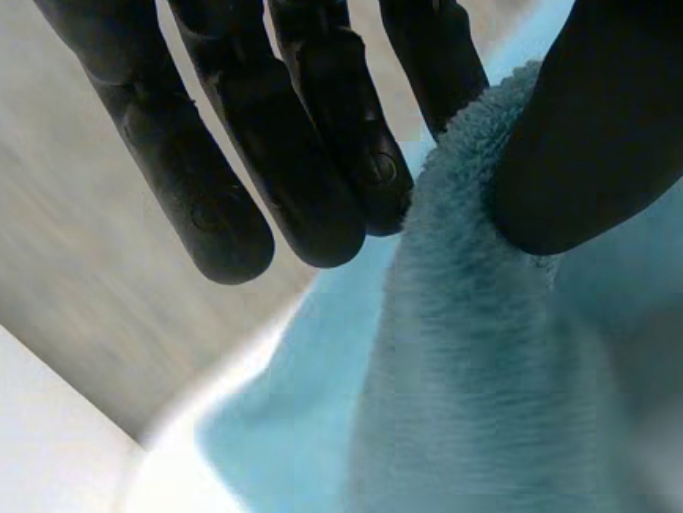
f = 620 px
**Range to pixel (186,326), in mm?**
645 millimeters.

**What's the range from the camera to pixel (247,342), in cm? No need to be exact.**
66 centimeters from the camera.

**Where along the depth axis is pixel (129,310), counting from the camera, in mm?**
633 millimeters.

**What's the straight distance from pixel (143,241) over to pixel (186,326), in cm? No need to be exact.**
roughly 10 centimeters

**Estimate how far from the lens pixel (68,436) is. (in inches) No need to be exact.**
About 22 inches.

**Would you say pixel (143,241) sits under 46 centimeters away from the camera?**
no

